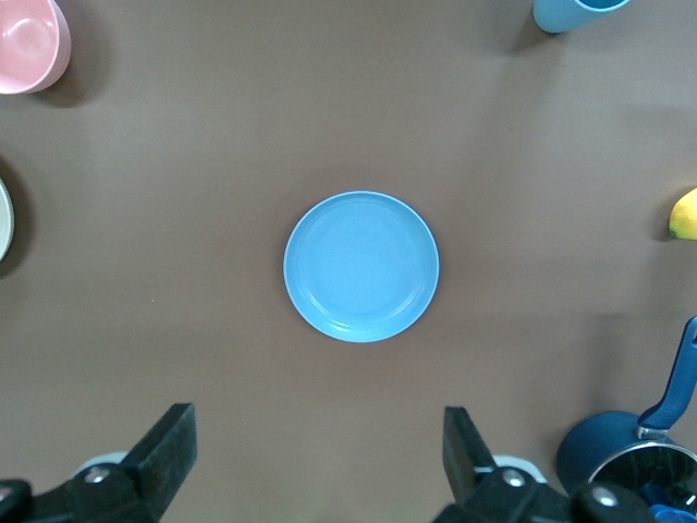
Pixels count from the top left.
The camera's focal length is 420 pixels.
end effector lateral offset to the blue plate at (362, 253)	right: 2.9 centimetres
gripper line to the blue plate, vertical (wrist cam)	up: 2.7 centimetres
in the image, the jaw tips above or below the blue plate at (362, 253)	below
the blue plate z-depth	55.1 centimetres
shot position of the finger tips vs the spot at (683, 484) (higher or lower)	higher
